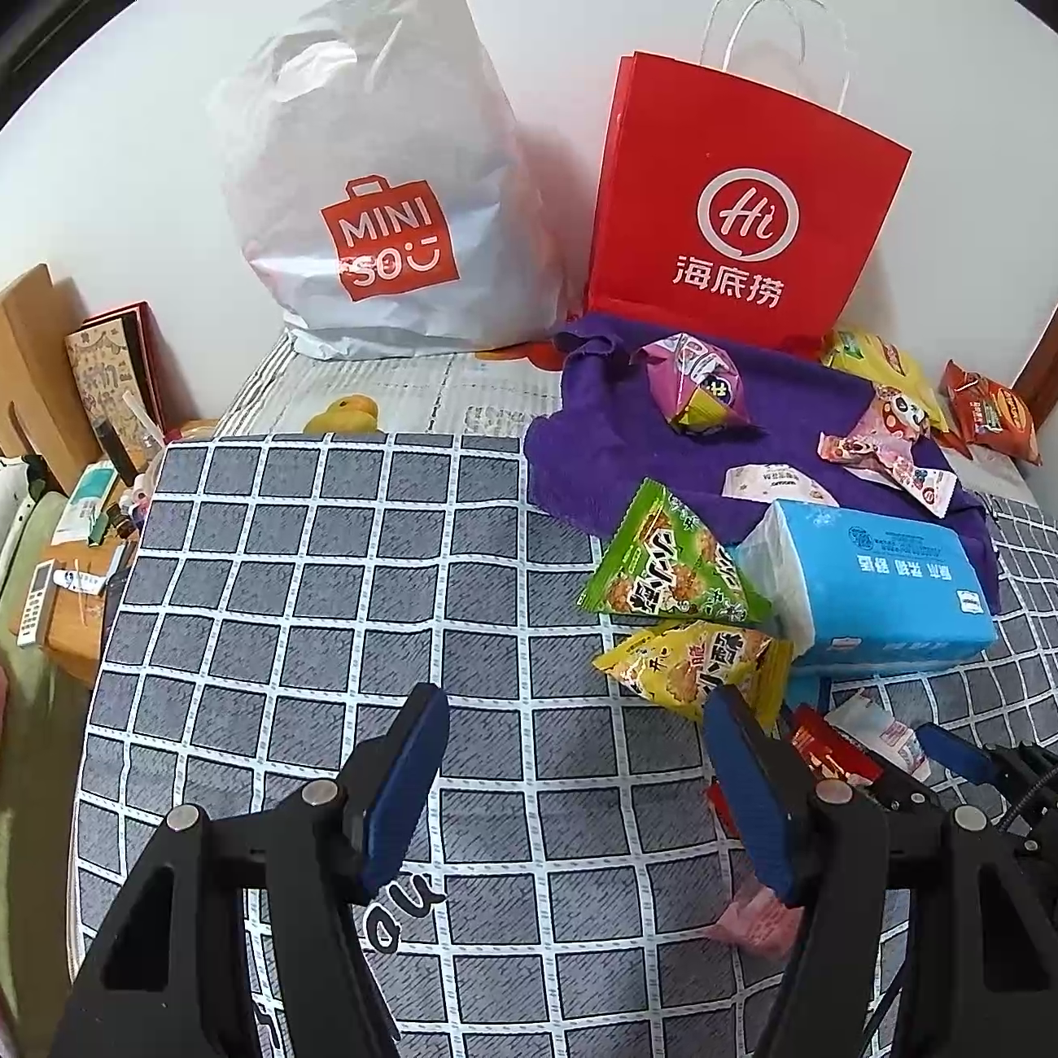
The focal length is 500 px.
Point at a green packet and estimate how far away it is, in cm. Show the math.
Location: (663, 563)
Endpoints: (612, 540), (758, 621)
Size in the image = sqrt((758 - 612)^2 + (621 - 540)^2) = 167 px
Physical size ≈ 8.2 cm
Depth = focal length * physical size / size in the image = 500 * 8.2 / 167 = 24.6 cm
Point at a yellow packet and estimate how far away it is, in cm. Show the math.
Location: (672, 662)
Endpoints: (682, 715), (699, 621)
Size in the image = sqrt((699 - 682)^2 + (715 - 621)^2) = 96 px
Physical size ≈ 4.3 cm
Depth = focal length * physical size / size in the image = 500 * 4.3 / 96 = 22.4 cm
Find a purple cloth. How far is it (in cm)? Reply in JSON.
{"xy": [609, 439], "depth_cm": 28.3}
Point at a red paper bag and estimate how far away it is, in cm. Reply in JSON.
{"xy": [745, 203], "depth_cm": 29.9}
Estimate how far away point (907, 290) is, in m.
0.442
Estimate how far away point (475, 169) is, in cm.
24.7
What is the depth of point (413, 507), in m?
0.283
